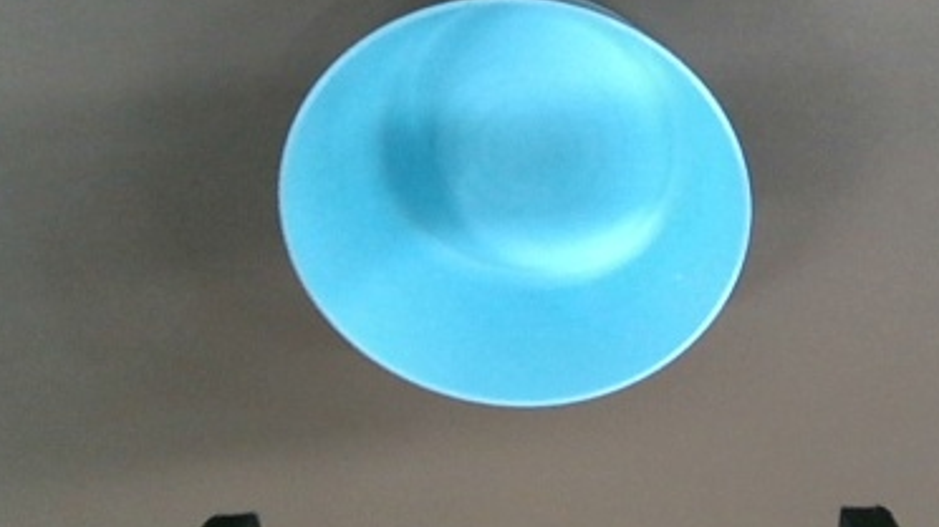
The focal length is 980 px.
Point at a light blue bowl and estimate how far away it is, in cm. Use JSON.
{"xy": [518, 187], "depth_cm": 29.7}
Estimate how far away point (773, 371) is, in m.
0.328
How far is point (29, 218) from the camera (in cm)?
30.4
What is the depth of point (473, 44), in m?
0.277
